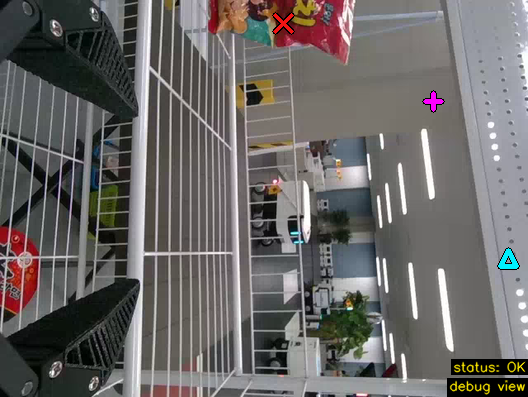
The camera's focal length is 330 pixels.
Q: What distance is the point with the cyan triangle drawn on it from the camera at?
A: 0.420 m
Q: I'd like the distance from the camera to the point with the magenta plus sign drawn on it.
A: 1.769 m
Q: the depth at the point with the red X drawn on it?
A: 0.484 m
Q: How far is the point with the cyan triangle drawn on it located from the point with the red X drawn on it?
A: 0.451 m
